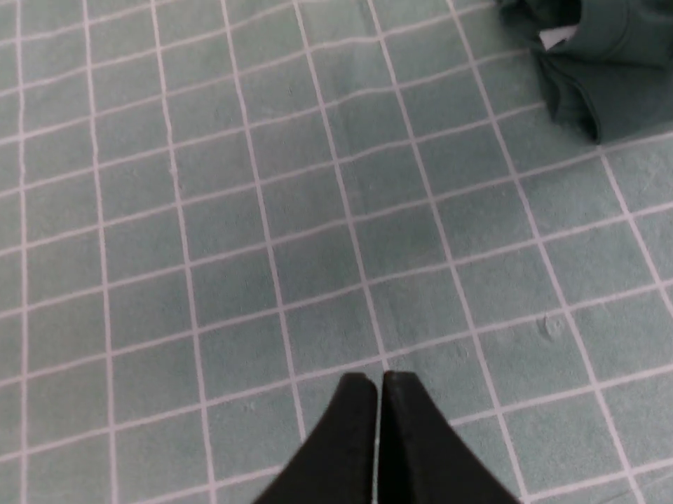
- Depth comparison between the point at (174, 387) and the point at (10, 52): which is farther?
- the point at (10, 52)
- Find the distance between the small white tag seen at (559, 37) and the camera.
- 0.352 metres
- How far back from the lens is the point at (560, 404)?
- 0.297 metres
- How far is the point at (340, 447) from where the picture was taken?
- 0.087 metres
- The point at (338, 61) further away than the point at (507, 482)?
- yes
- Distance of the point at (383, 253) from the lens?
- 0.344 metres
